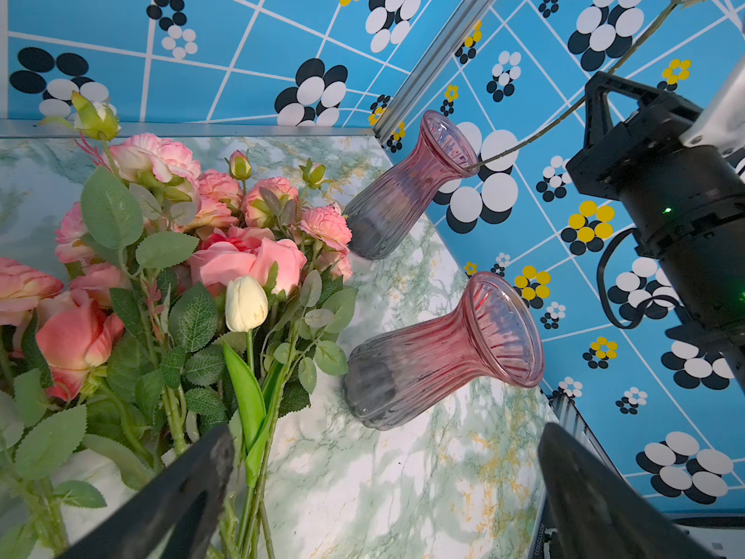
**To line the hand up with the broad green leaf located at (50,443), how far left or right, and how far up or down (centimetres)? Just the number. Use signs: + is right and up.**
[-21.9, -10.5]

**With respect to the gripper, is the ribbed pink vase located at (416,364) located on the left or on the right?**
right

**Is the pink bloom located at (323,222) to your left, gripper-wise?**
Yes.

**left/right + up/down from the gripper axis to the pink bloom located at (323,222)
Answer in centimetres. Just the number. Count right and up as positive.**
[-6.6, -3.7]

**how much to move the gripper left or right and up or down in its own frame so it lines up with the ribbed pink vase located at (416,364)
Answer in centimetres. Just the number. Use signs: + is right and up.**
[3.6, -13.3]

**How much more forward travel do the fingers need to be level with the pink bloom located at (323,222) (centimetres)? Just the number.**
28.3

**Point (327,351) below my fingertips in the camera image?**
No.

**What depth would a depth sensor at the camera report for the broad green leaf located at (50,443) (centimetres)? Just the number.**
20.7

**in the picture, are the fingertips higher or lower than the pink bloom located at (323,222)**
Lower.

